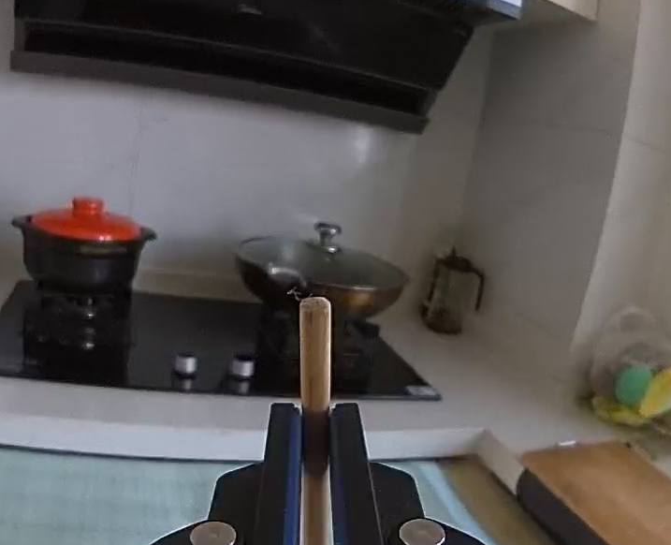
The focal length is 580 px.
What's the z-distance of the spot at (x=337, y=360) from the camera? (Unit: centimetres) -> Roughly 100.4 centimetres.
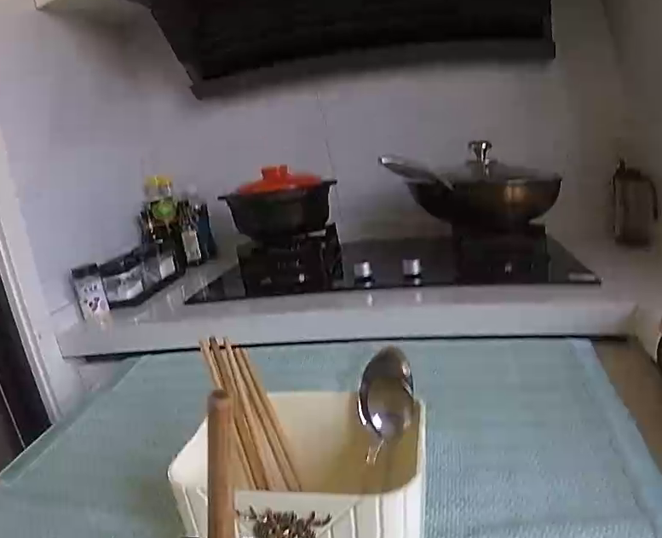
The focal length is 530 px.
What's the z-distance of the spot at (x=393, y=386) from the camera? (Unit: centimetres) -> Roughly 36.3 centimetres.
